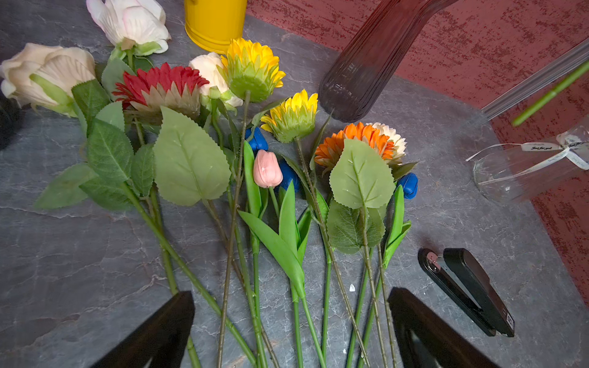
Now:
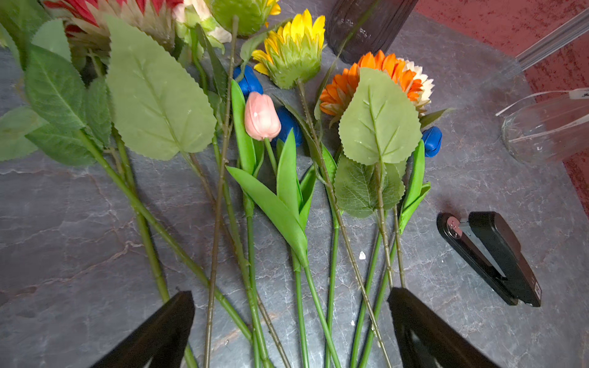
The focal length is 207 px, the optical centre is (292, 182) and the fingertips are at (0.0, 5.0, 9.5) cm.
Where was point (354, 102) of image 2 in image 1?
[341, 161]
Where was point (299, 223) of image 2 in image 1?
[297, 259]
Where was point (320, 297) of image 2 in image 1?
[316, 327]
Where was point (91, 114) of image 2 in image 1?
[136, 171]
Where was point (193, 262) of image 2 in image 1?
[207, 293]
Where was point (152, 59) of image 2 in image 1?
[188, 132]
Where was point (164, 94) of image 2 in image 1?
[194, 155]
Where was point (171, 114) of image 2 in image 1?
[197, 170]
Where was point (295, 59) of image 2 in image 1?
[294, 124]
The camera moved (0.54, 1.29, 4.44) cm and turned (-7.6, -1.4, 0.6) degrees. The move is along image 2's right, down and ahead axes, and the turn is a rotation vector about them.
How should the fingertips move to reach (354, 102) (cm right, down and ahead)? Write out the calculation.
In image 1: (341, 161)
Lens distortion: small, but non-square pixels can throw off triangulation
Depth ~ 18.1 cm
Right of the camera ~ 5.5 cm
Down from the camera ~ -6.5 cm
From the fingertips = (right, down, depth) - fingertips = (5.5, -6.5, 18.1) - (0.0, 5.0, 9.5) = (5.5, -11.5, 8.6) cm
Between the fingers? no
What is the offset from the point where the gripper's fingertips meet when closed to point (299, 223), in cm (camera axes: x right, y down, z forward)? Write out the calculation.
In image 1: (297, 259)
Lens distortion: small
Corrected for the turn = (297, 259) rotated by (7.6, 1.4, -0.6) degrees = (302, 229)
Shift in y = 229 - 223 = 6 px, too small to triangulate
Depth ~ 20.3 cm
Right of the camera ~ 0.7 cm
Down from the camera ~ 3.7 cm
From the fingertips = (right, down, depth) - fingertips = (0.7, 3.7, 20.3) - (0.0, 5.0, 9.5) = (0.7, -1.3, 10.8) cm
Between the fingers? no
